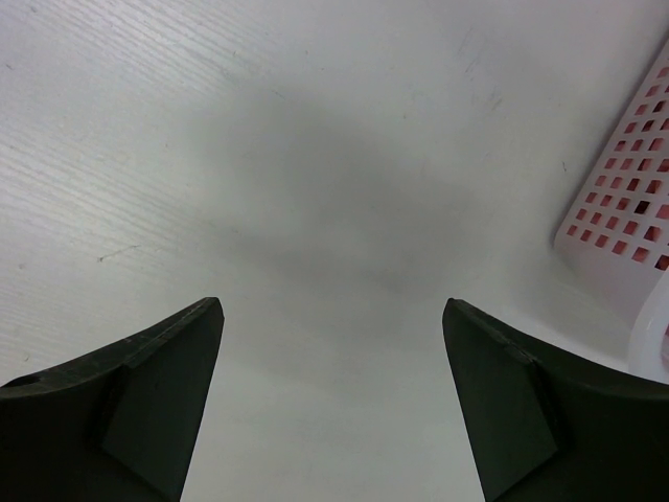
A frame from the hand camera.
Compute the norm of the vector from the worktop near (261,157) to the white basket near (627,199). Roughly is fine. -> Estimated: 184 millimeters.
Pick the nearer of the spot at pixel (598,352) and the spot at pixel (365,37). -> Going with the spot at pixel (365,37).
Between the worktop near (261,157) and the spot at pixel (547,479), what's closest to the camera? -> It looks like the spot at pixel (547,479) is nearer.
